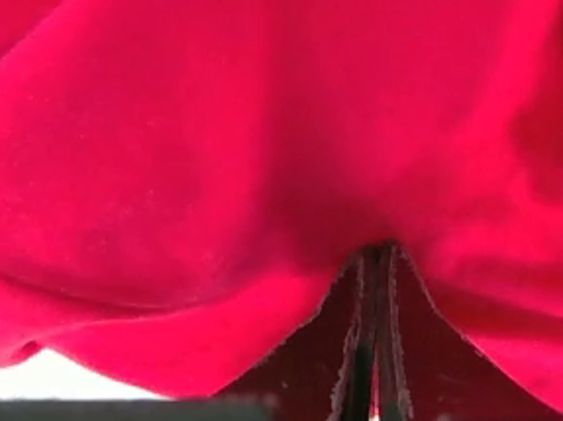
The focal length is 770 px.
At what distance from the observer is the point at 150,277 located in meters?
0.144

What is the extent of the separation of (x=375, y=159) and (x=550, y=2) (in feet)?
0.133

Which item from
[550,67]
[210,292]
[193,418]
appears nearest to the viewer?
[193,418]

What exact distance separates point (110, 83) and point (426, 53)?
0.053 meters

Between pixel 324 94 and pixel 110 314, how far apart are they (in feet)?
0.185

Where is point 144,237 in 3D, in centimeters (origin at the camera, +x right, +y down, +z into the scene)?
(-2.4, 0.5, 14.1)

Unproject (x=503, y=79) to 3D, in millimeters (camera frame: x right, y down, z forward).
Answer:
(38, -22, 127)

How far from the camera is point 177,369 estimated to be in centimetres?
16.4

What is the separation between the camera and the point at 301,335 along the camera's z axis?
100 mm

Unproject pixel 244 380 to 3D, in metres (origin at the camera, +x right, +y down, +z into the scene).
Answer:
(-0.004, 0.019, 0.088)

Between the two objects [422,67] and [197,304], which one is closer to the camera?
[422,67]

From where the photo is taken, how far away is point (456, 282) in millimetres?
145

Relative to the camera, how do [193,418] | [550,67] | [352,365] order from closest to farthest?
[193,418], [352,365], [550,67]

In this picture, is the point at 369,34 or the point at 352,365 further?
the point at 369,34

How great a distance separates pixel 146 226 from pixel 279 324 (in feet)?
0.114

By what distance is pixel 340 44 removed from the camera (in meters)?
0.129

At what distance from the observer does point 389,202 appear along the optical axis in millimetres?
142

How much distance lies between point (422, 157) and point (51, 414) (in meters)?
0.108

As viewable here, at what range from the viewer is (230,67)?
0.430ft

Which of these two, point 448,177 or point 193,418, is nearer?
point 193,418

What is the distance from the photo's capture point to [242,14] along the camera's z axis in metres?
0.128

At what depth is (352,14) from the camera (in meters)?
0.126

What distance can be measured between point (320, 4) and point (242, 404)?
0.329 ft
